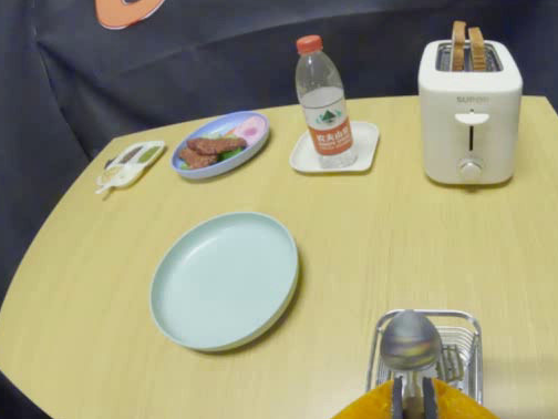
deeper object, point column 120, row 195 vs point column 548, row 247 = Point column 120, row 195.
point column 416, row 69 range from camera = 28.1 inches.
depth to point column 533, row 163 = 16.3 inches.
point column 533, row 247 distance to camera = 12.6 inches.
